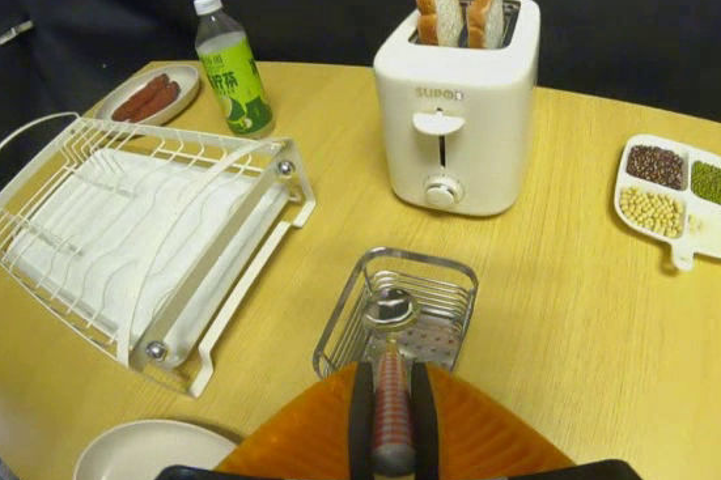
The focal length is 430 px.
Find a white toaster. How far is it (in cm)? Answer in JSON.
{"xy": [453, 93], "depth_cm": 28.2}
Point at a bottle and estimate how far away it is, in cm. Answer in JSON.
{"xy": [220, 41], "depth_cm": 39.5}
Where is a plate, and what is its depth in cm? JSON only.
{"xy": [144, 446], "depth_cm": 22.6}
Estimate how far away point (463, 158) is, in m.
0.325
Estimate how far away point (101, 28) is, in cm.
71.7
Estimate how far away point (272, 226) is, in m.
0.384
